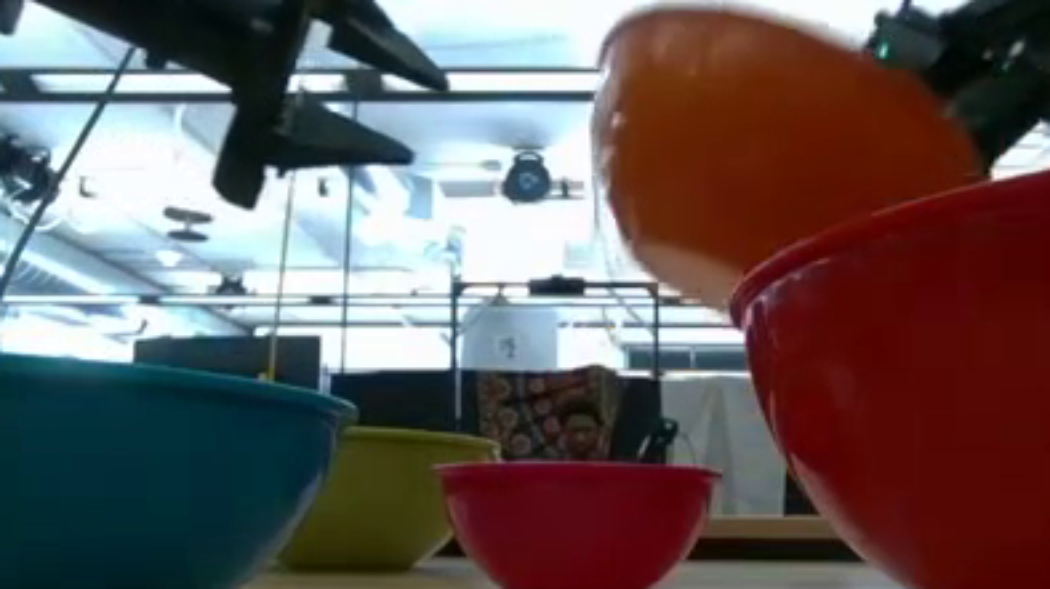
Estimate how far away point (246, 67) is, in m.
0.452
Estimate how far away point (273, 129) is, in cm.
49.4
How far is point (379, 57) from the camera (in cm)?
46.1
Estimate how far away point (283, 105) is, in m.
0.507
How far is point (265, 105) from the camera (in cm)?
48.2
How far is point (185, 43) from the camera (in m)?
0.440
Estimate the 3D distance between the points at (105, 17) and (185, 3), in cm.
3.9
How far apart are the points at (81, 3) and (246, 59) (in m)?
0.075
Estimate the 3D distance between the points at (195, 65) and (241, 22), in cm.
3.5
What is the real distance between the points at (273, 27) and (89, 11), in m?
0.084
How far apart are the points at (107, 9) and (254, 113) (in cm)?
8.8
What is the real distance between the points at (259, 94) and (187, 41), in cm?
5.3
